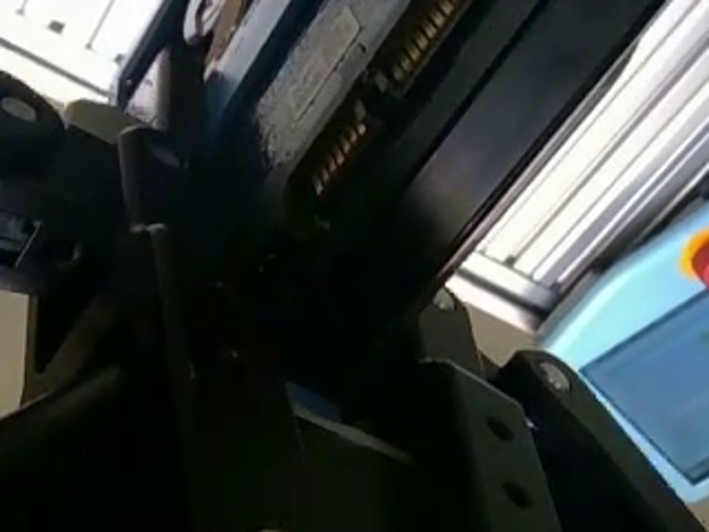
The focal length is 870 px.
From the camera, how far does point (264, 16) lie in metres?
0.130

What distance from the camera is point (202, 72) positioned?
14.9 centimetres

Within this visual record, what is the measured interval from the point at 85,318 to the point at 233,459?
3.4 cm

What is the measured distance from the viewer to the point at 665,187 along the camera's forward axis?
0.567 metres

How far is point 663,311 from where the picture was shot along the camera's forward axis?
1.868 feet

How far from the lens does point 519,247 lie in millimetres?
577

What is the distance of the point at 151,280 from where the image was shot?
0.286 ft

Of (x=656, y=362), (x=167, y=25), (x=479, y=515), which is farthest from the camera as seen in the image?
(x=656, y=362)

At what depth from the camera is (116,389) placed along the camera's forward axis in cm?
8.1

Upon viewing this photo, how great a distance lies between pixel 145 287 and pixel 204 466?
0.081 ft

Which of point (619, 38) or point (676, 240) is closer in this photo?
point (619, 38)

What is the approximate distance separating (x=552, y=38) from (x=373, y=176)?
0.025 meters

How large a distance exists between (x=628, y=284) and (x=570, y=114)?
479 millimetres

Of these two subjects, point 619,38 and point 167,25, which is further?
point 167,25

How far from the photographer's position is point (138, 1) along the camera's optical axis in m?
0.446

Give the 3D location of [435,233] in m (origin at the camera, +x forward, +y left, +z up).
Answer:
(0.104, -0.009, 0.004)

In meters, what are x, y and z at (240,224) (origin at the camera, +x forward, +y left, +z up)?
(0.113, 0.015, 0.005)

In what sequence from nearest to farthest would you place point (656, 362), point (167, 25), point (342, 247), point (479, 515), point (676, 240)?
point (479, 515) < point (342, 247) < point (167, 25) < point (676, 240) < point (656, 362)

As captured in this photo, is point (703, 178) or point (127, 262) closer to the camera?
point (127, 262)

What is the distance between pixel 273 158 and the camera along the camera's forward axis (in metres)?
0.113

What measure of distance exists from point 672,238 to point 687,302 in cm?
5.3

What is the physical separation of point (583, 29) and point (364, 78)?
2.4cm

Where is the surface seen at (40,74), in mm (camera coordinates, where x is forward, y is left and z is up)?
(459, 174, 106)
